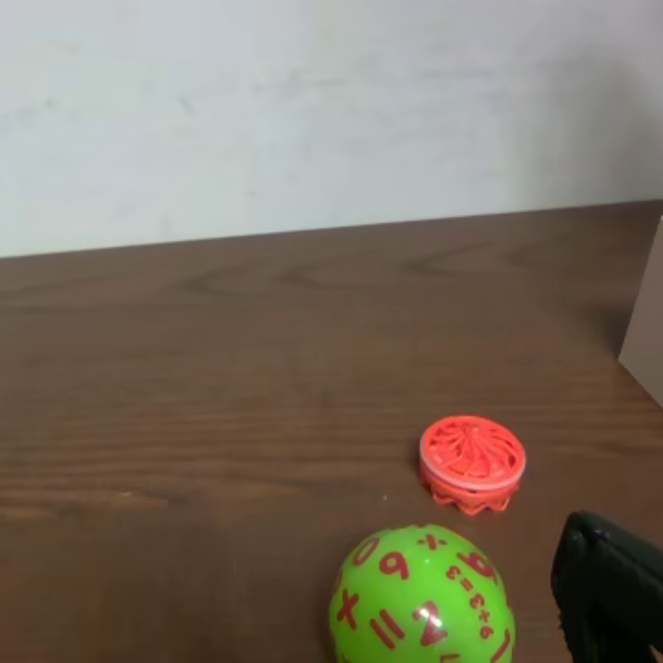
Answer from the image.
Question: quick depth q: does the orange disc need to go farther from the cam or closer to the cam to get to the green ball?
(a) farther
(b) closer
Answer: (b)

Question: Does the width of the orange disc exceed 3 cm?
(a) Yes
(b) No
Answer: (a)

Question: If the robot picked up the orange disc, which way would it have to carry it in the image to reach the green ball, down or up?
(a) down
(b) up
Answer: (a)

